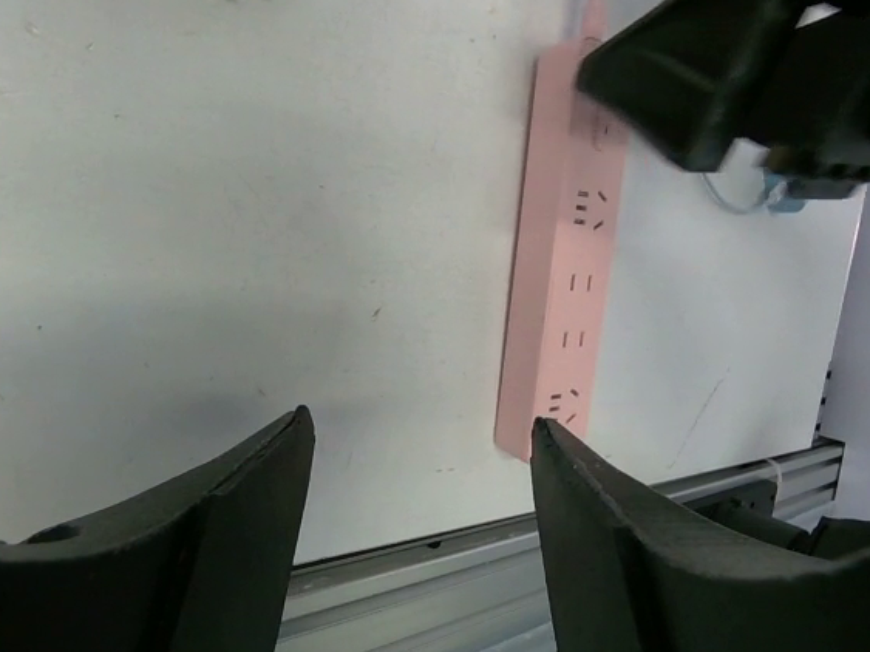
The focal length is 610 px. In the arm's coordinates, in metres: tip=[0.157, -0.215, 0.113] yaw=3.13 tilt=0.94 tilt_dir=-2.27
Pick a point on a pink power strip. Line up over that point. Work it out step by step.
Pink power strip: at (575, 159)
Spot straight below the gripper: (248, 358)
Offset right in the picture ≈ 0.144 m
Offset up in the picture ≈ 0.079 m
Picture right, in the arm's axes = (cos(yaw), sin(yaw)) = (cos(3.13), sin(3.13)) = (-1.000, 0.012)
Picture up, in the arm's axes = (-sin(yaw), cos(yaw)) = (-0.012, -1.000)
Move = offset right × picture right + offset up × picture up = 0.144 × (-1.000, 0.012) + 0.079 × (-0.012, -1.000) = (-0.145, -0.077) m
Goal = tip + move = (0.157, -0.215) + (-0.145, -0.077) = (0.012, -0.292) m
Distance to move = √((-0.145)² + (-0.077)²) = 0.164 m
Lined up before the move (within 0.02 m)? 0.164 ≥ 0.02, so no
